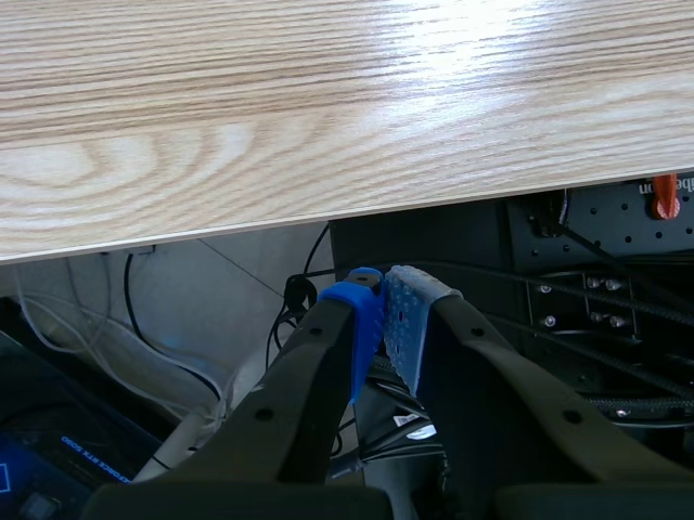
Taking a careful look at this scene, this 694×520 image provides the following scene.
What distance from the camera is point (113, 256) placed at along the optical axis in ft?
2.78

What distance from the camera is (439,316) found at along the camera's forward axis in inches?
3.75

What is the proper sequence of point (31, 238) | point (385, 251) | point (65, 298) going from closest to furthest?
point (31, 238), point (385, 251), point (65, 298)

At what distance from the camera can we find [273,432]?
0.06 m

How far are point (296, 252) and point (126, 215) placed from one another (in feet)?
2.40

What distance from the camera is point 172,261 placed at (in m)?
0.85

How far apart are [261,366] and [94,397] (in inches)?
11.90

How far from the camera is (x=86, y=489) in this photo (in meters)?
0.63

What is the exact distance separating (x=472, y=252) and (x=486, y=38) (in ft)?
0.83

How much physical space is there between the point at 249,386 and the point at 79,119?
31.58 inches

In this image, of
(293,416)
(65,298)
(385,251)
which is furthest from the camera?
(65,298)

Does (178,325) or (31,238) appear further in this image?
(178,325)

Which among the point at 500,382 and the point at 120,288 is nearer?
the point at 500,382

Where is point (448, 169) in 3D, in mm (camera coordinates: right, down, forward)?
(34, -35, 148)

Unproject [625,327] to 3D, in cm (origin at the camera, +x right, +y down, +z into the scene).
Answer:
(22.3, 4.8, 34.3)

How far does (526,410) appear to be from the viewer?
66 mm

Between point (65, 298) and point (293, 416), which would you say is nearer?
point (293, 416)

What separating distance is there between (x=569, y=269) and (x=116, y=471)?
0.72 metres

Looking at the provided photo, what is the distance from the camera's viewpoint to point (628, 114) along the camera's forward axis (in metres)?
0.15

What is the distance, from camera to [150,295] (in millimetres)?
855

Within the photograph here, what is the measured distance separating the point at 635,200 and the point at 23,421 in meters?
0.91

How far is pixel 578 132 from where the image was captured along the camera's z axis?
152mm

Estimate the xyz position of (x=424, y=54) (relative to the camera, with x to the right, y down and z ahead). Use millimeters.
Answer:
(26, -74, 147)
